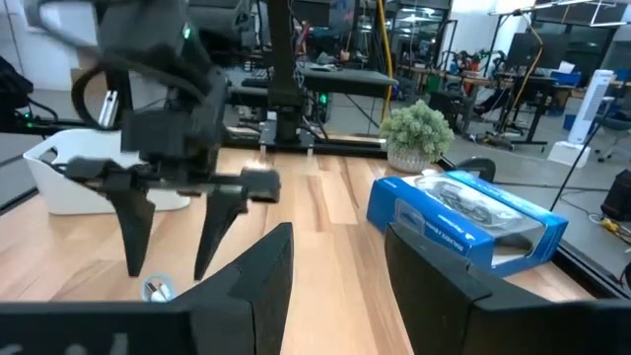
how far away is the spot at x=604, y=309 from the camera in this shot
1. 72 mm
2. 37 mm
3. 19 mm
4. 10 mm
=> 2.
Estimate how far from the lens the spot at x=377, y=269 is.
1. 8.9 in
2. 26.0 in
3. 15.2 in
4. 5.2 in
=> 3.
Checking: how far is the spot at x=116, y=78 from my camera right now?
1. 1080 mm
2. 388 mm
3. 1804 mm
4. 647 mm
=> 4.
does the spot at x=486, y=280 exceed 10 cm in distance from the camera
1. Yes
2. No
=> 2.
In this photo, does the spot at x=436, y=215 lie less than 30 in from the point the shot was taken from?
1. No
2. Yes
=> 2.
